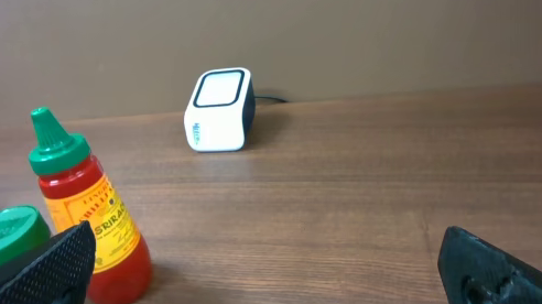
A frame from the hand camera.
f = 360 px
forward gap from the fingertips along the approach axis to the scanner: 39.2 centimeters
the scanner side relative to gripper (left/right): left
